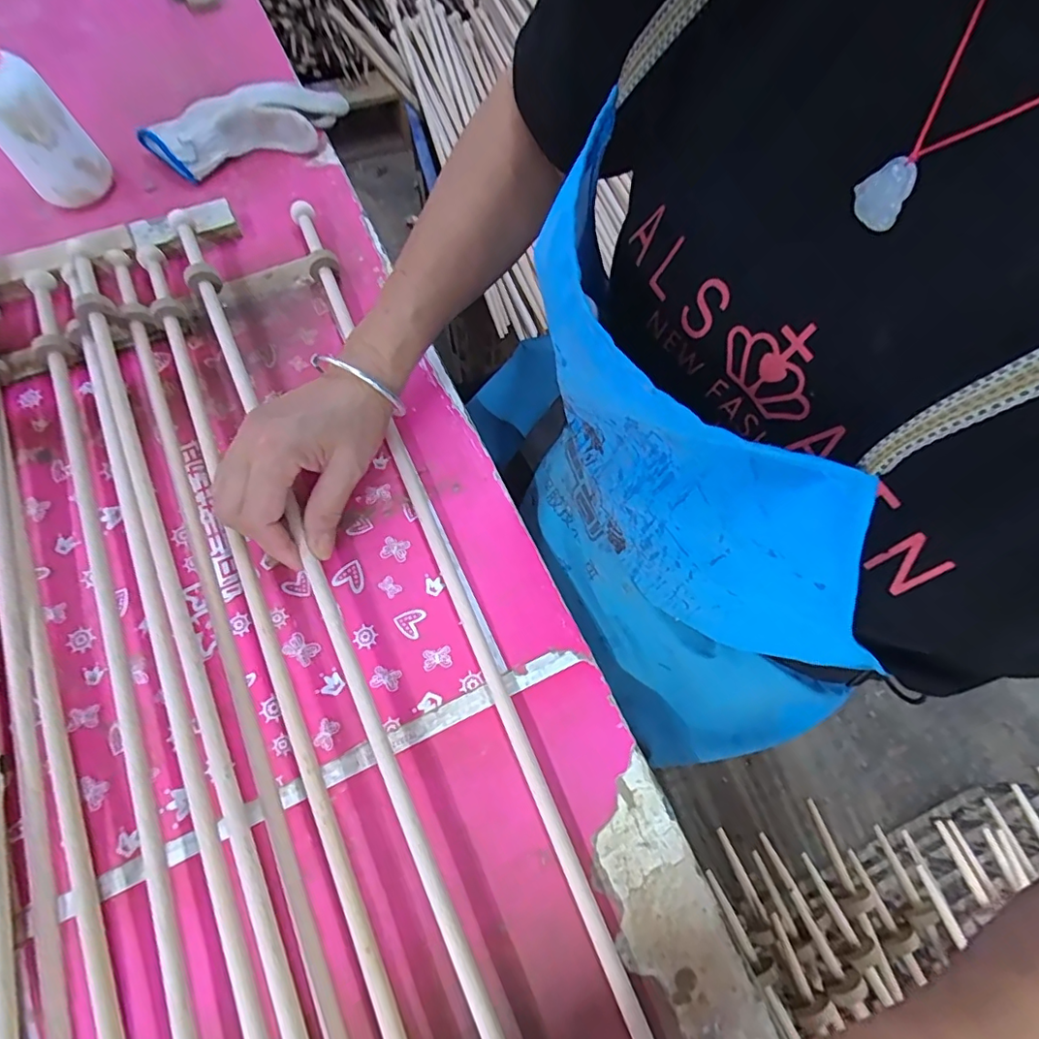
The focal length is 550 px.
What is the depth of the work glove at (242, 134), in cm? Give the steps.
Edge pixels: (150, 152), (348, 102)
True size ≈ 19.4 cm
Size in the image = √((348 − 150)² + (152 − 102)²) = 204 px
Depth = focal length × true size ÷ size in the image = 550 × 19.4 ÷ 204 = 52.3 cm
